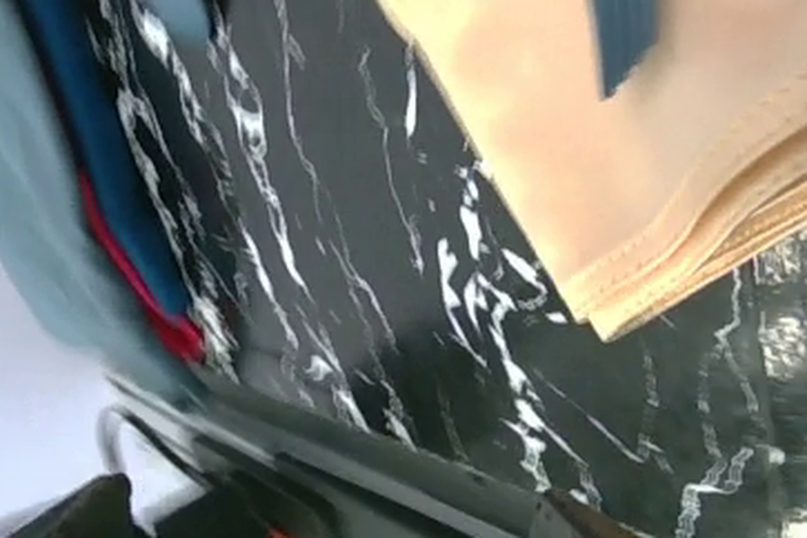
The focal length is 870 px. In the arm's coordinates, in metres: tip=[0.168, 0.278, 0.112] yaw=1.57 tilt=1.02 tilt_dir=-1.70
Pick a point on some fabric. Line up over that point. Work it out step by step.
Fabric: pixel (754, 121)
Going straight down, the gripper lands at: (710, 311)
Gap right in the picture ≈ 0.014 m
Gap up in the picture ≈ 0.057 m
Picture right, in the arm's axes = (cos(yaw), sin(yaw)) = (cos(1.57), sin(1.57)) = (0.001, 1.000)
Picture up, in the arm's axes = (-sin(yaw), cos(yaw)) = (-1.000, 0.001)
Move = gap right × picture right + gap up × picture up = 0.014 × (0.001, 1.000) + 0.057 × (-1.000, 0.001) = (-0.057, 0.014) m
New position = tip + move = (0.168, 0.278) + (-0.057, 0.014) = (0.111, 0.292) m
Length of the move = √((-0.057)² + 0.014²) = 0.059 m
Lined up to begin with (within 0.02 m)? 0.059 ≥ 0.02, so no
